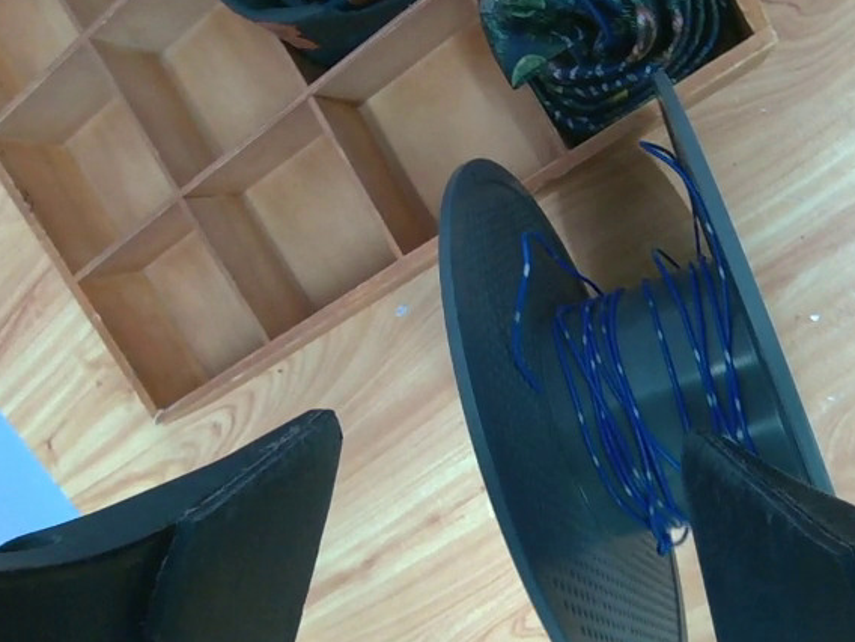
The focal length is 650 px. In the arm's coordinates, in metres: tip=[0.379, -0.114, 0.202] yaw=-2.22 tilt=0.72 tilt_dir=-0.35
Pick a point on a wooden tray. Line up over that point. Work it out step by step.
Wooden tray: at (226, 174)
Where the gripper would land: (523, 410)
Error right in the picture ≈ -0.181 m
Error up in the picture ≈ 0.067 m
Picture right, in the arm's axes = (cos(yaw), sin(yaw)) = (cos(-2.22), sin(-2.22)) = (-0.605, -0.797)
Picture up, in the arm's axes = (-sin(yaw), cos(yaw)) = (0.797, -0.605)
Move = error right × picture right + error up × picture up = -0.181 × (-0.605, -0.797) + 0.067 × (0.797, -0.605) = (0.163, 0.104) m
New position = tip + move = (0.379, -0.114) + (0.163, 0.104) = (0.542, -0.010) m
Distance to move = √(0.163² + 0.104²) = 0.193 m
Lined up before moving (within 0.02 m)? 0.193 ≥ 0.02, so no
